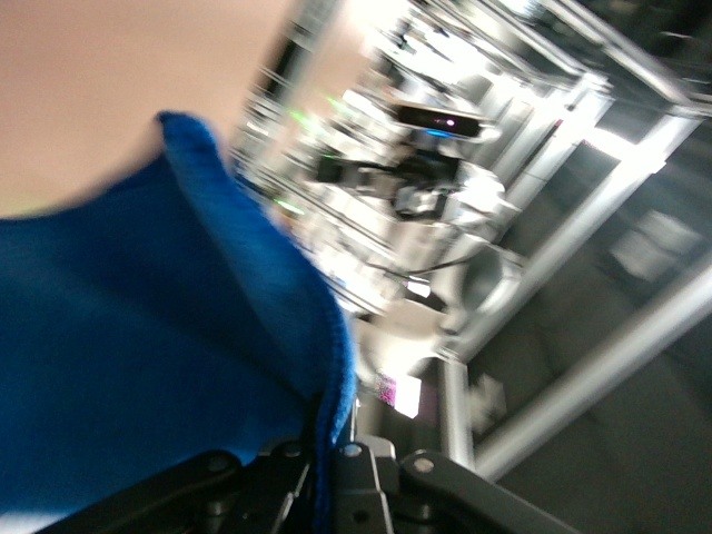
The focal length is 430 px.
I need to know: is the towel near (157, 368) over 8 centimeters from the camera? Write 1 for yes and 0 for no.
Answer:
1
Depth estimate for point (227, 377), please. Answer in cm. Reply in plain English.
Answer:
Measured from the camera, point (227, 377) is 15.7 centimeters away.
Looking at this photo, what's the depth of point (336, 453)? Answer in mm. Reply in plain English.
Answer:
In camera coordinates, point (336, 453) has a depth of 119 millimeters.
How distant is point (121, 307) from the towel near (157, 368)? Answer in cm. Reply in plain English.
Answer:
The straight-line distance between the towel near (157, 368) and point (121, 307) is 3.0 centimeters.
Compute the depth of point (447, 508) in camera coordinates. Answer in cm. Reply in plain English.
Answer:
The estimated depth of point (447, 508) from the camera is 9.7 centimeters.
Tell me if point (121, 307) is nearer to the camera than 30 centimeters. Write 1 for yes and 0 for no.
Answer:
1
